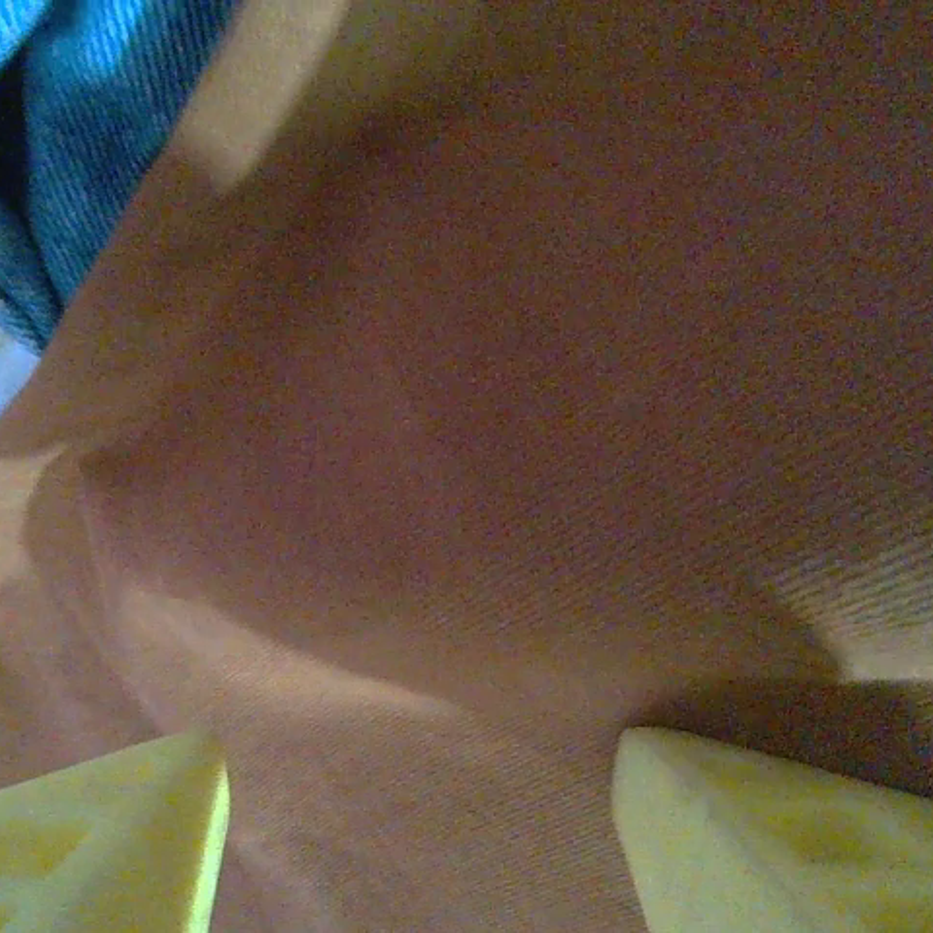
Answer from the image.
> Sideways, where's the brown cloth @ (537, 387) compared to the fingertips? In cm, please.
1.2 to the right
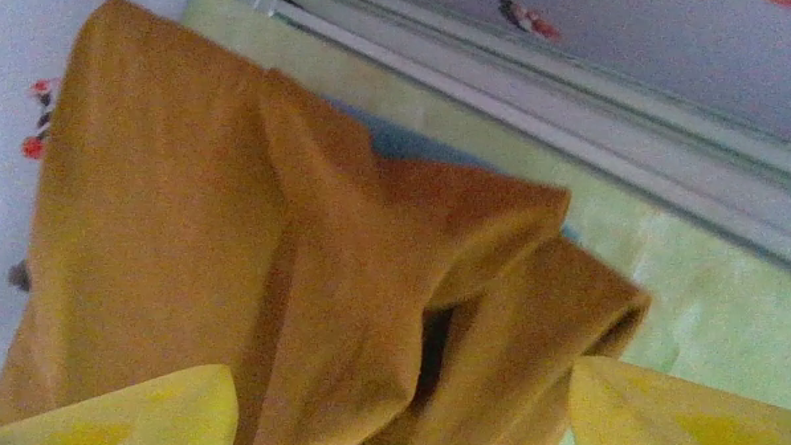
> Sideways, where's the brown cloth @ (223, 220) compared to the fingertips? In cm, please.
6.8 to the left
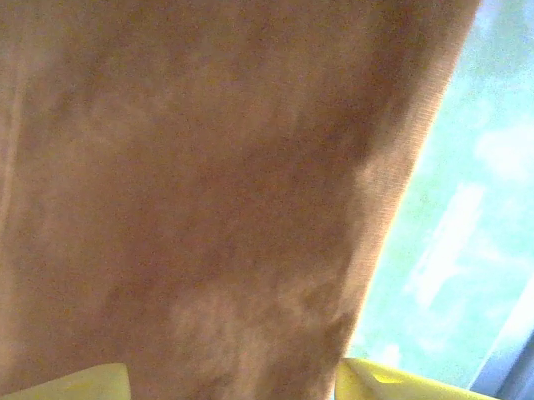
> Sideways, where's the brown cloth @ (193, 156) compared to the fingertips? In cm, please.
1.5 to the left
